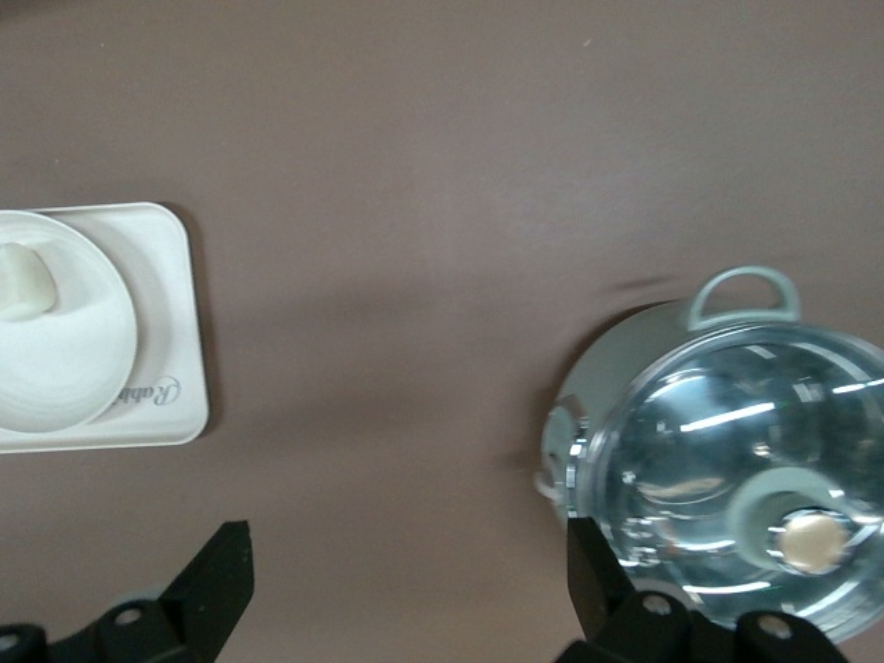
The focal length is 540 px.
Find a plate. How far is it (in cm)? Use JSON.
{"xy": [83, 368], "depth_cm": 49.1}
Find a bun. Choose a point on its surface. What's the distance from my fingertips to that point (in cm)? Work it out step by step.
Where the fingertips would meet: pixel (410, 528), depth ≈ 16.4 cm
Bun: pixel (24, 283), depth ≈ 45.9 cm
Ahead = object depth − fingertip depth = 45.9 − 16.4 = 29.5 cm
Right of the fingertips ≈ -35.4 cm
Down from the fingertips ≈ -10.3 cm
Total distance = √(ahead² + right² + down²) = √(29.5² + (-35.4)² + (-10.3)²) = 47.2 cm
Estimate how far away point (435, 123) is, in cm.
45.5
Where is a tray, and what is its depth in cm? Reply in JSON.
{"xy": [170, 333], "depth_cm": 48.5}
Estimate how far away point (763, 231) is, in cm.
46.3
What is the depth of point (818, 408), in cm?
41.4
